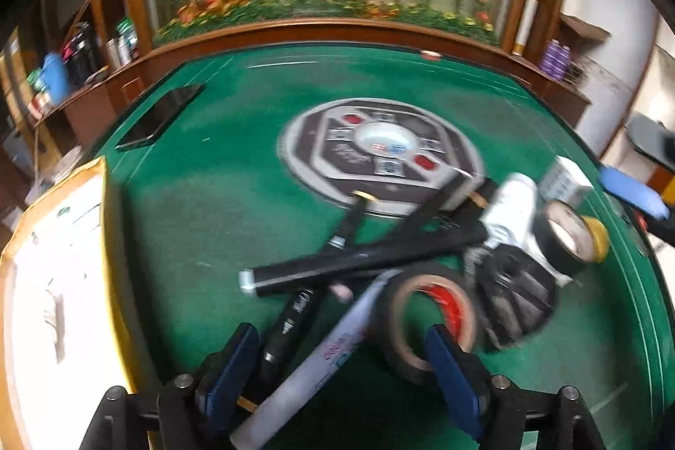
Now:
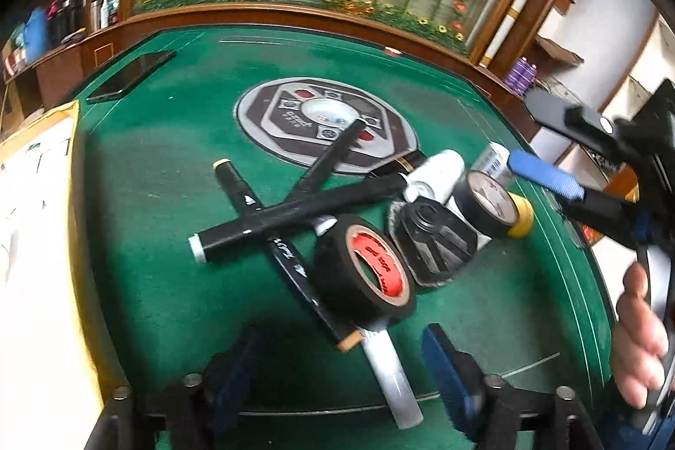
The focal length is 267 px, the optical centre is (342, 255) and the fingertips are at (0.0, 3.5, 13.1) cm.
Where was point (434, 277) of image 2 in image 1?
[518, 342]
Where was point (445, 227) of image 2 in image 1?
[525, 274]
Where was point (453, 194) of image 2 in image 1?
[533, 233]
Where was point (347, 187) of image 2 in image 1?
[423, 237]
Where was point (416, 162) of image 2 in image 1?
[486, 192]
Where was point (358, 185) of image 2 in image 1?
[435, 234]
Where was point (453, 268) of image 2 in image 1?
[534, 323]
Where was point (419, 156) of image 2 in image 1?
[489, 184]
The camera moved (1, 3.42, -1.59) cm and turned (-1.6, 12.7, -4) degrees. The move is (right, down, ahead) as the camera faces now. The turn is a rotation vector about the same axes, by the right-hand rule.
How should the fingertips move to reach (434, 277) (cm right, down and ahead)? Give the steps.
Match in image 1: (518, 342)
Lens distortion: too large to triangulate
Estimated depth ≈ 15.2 cm
Right of the camera ≈ 5.5 cm
Down from the camera ≈ 1.3 cm
From the fingertips = (right, down, depth) − fingertips = (5.5, 1.3, 15.2) − (0.0, 3.5, 13.1) = (5.5, -2.2, 2.1) cm
If I closed now, would that point be between the fingertips? no
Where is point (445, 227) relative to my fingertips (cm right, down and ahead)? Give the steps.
Match in image 1: (525, 274)
Lens distortion: too large to triangulate
Estimated depth ≈ 16.8 cm
Right of the camera ≈ 6.8 cm
Down from the camera ≈ -1.9 cm
From the fingertips = (right, down, depth) − fingertips = (6.8, -1.9, 16.8) − (0.0, 3.5, 13.1) = (6.8, -5.4, 3.7) cm
If I closed now, would that point be between the fingertips? no
